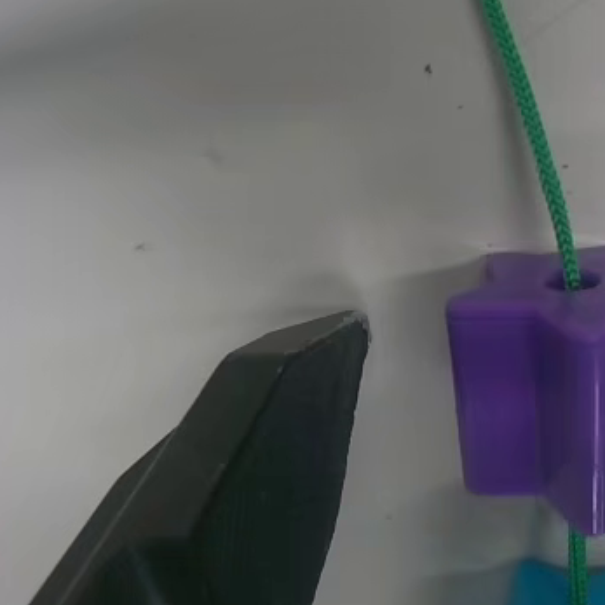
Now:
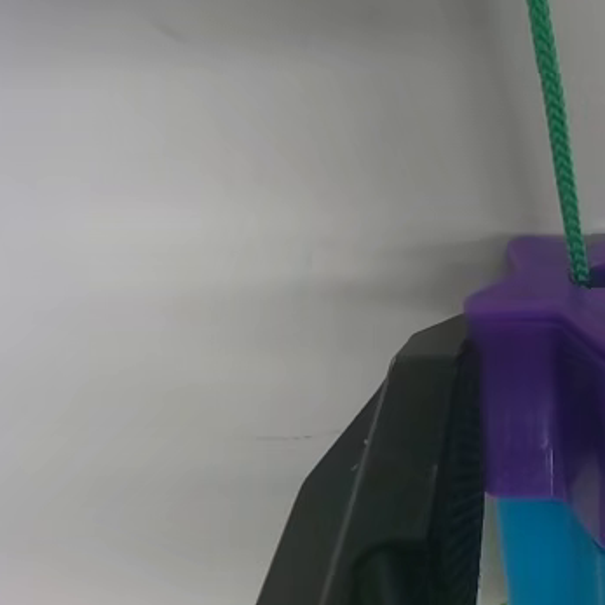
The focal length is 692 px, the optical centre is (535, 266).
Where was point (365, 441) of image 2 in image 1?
on the gripper
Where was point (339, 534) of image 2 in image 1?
on the gripper
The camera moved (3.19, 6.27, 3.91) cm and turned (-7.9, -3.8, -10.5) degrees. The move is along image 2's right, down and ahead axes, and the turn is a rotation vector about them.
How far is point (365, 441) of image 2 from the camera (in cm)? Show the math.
In image 1: it moves with the camera, so can't triangulate
Estimated depth ≈ 6.7 cm
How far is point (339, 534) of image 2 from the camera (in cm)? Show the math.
In image 1: it moves with the camera, so can't triangulate
Estimated depth ≈ 6.0 cm
